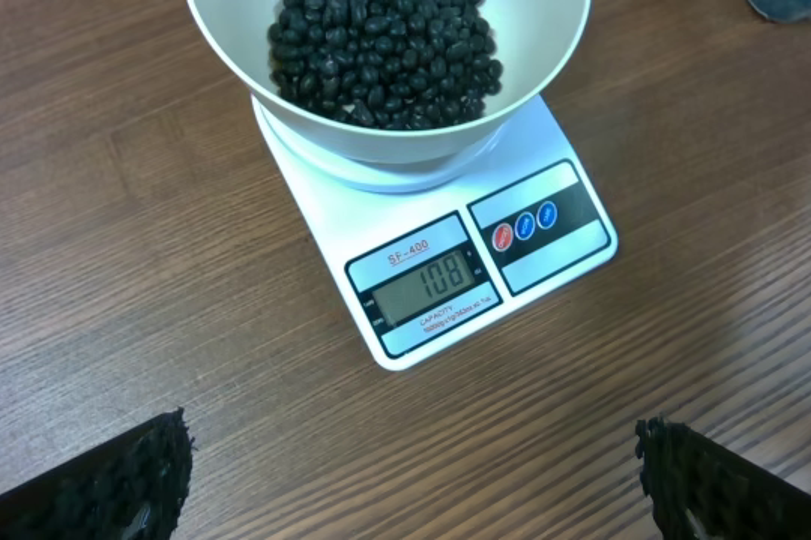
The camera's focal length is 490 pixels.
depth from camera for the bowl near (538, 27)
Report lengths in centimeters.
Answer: roughly 23.5 centimeters
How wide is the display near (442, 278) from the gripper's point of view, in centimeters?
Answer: roughly 2.0 centimeters
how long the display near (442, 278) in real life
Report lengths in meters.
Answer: roughly 0.051 meters
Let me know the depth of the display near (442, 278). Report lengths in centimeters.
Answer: roughly 25.5 centimeters
